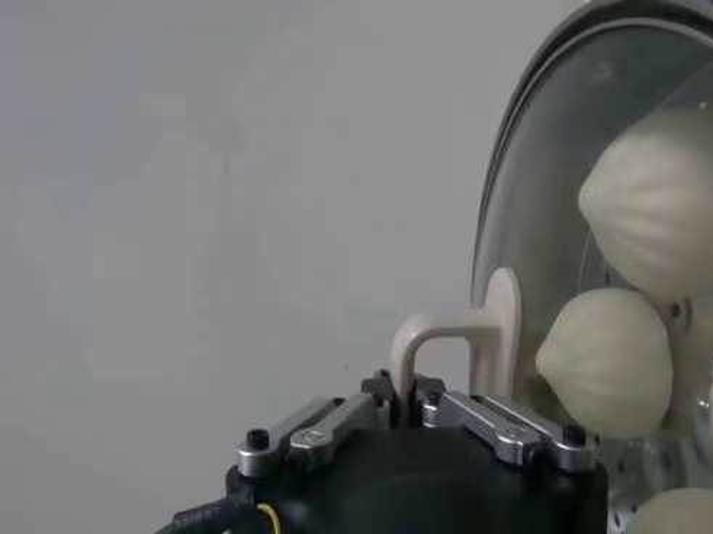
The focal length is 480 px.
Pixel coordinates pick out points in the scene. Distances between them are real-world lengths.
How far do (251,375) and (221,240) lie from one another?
0.154 m

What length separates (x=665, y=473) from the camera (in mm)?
220

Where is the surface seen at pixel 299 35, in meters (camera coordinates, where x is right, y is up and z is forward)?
(-0.060, 0.247, 0.513)

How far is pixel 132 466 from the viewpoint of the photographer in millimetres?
546

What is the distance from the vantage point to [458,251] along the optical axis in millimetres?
524

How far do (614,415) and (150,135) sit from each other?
0.500m

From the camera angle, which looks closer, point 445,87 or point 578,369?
point 578,369

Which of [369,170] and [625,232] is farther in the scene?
[369,170]

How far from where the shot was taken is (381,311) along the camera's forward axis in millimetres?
534

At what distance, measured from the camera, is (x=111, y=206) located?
52.2cm

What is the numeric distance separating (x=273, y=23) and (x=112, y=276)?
32.3 centimetres

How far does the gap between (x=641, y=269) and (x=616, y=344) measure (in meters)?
0.052

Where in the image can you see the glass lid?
(546,189)

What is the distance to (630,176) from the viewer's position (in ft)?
0.560

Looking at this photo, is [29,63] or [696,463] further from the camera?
[29,63]

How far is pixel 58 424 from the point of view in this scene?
0.541m

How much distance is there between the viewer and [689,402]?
0.670 ft

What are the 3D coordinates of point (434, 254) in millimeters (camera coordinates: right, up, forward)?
(87, 14, 526)

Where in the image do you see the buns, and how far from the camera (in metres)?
[684, 182], 0.157 metres
